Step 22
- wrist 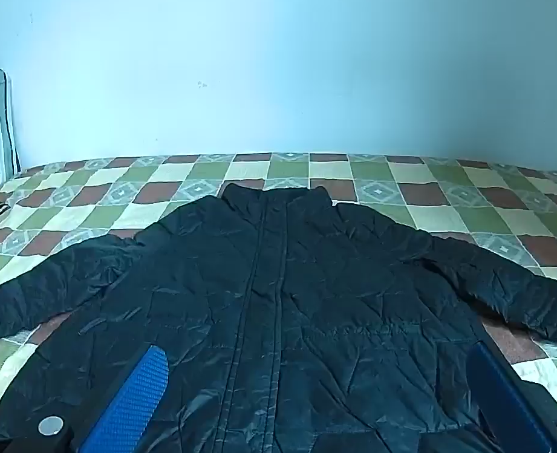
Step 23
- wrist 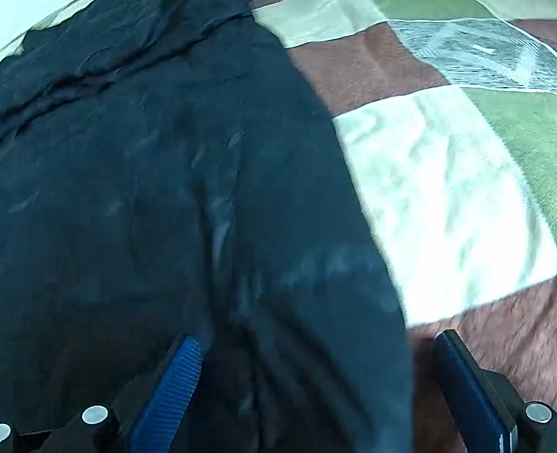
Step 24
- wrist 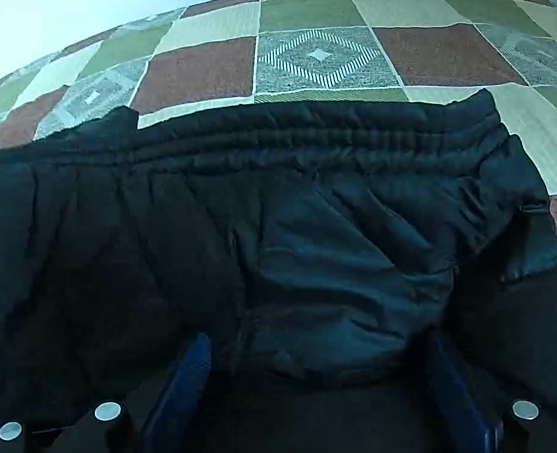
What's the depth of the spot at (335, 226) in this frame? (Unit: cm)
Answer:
12
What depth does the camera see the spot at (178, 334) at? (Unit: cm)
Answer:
11
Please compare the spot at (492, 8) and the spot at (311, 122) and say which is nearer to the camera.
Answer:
spot at (311, 122)
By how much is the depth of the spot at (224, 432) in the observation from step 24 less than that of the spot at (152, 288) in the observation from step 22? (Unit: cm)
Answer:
40
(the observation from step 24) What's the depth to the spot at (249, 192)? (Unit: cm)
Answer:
13
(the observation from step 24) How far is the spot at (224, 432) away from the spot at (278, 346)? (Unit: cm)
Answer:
3
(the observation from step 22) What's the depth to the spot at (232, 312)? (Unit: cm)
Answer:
45
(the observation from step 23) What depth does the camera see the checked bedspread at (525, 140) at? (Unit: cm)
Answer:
14
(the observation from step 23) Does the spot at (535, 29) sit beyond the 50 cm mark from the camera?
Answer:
no
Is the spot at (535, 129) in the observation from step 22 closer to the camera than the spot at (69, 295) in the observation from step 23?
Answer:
no
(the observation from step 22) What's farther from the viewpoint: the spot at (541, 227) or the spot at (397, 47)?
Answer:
spot at (397, 47)
